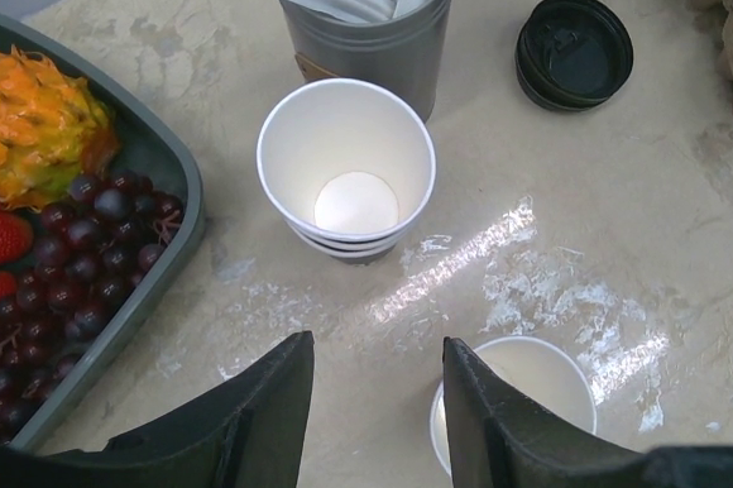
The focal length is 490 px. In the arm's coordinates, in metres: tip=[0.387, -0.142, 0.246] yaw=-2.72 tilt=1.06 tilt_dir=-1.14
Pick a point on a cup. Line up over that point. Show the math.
Cup: at (531, 364)
Going straight down, the gripper lands at: (390, 362)
Gap right in the image ~ 0.084 m
Gap up in the image ~ -0.004 m
Image right, in the arm's axes = (cos(yaw), sin(yaw)) = (cos(-2.72), sin(-2.72)) = (-0.912, -0.409)
Image up, in the arm's axes = (-sin(yaw), cos(yaw)) = (0.409, -0.912)
Move = gap right * image right + gap up * image up = 0.084 * (-0.912, -0.409) + (-0.004) * (0.409, -0.912) = (-0.078, -0.031) m
Goal = tip + move = (0.387, -0.142) + (-0.078, -0.031) = (0.309, -0.173) m
Length of the move = sqrt((-0.078)**2 + (-0.031)**2) = 0.084 m
Lined up already (within 0.02 m)? 0.084 >= 0.02, so no
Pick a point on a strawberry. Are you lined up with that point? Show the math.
Strawberry: at (12, 234)
Going straight down, the gripper lands at: (390, 362)
Gap right in the image ~ -0.265 m
Gap up in the image ~ 0.085 m
Image right, in the arm's axes = (cos(yaw), sin(yaw)) = (cos(-2.72), sin(-2.72)) = (-0.912, -0.409)
Image up, in the arm's axes = (-sin(yaw), cos(yaw)) = (0.409, -0.912)
Move = gap right * image right + gap up * image up = -0.265 * (-0.912, -0.409) + 0.085 * (0.409, -0.912) = (0.276, 0.031) m
Goal = tip + move = (0.387, -0.142) + (0.276, 0.031) = (0.663, -0.111) m
Length of the move = sqrt(0.276**2 + 0.031**2) = 0.278 m
Lined up (within 0.02 m)? 0.278 >= 0.02, so no
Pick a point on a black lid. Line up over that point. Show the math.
Black lid: at (574, 46)
Going straight down, the gripper lands at: (390, 362)
Gap right in the image ~ 0.149 m
Gap up in the image ~ 0.251 m
Image right, in the arm's axes = (cos(yaw), sin(yaw)) = (cos(-2.72), sin(-2.72)) = (-0.912, -0.409)
Image up, in the arm's axes = (-sin(yaw), cos(yaw)) = (0.409, -0.912)
Move = gap right * image right + gap up * image up = 0.149 * (-0.912, -0.409) + 0.251 * (0.409, -0.912) = (-0.033, -0.290) m
Goal = tip + move = (0.387, -0.142) + (-0.033, -0.290) = (0.354, -0.432) m
Length of the move = sqrt((-0.033)**2 + (-0.290)**2) = 0.292 m
Lined up already (within 0.02 m)? 0.292 >= 0.02, so no
